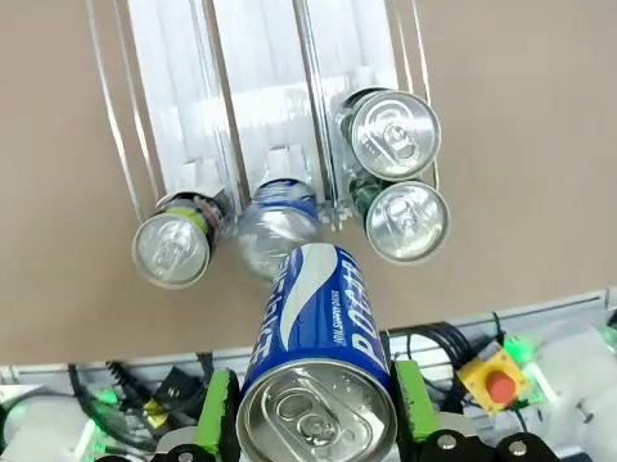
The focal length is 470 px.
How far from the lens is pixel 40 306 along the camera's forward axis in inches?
17.39

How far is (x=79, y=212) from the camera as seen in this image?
1.352ft

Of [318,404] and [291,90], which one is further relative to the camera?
[291,90]

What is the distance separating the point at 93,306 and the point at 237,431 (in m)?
0.379

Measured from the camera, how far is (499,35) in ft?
1.225

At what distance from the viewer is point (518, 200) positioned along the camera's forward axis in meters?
0.421

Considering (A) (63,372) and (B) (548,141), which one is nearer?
(B) (548,141)

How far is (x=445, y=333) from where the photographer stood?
624 millimetres

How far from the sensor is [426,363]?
640 mm

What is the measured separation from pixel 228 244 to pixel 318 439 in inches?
12.28

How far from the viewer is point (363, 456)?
129mm

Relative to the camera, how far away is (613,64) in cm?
38.0

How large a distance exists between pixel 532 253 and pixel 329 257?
1.044 feet

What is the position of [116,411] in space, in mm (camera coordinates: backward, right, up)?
(-633, -293, -274)

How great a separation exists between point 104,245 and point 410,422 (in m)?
0.385

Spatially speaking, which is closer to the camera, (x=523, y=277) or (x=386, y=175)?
(x=386, y=175)

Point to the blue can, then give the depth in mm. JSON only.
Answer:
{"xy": [315, 375], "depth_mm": 129}

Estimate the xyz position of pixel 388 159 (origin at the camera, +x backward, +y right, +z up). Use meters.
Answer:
(-0.262, 0.046, 0.041)
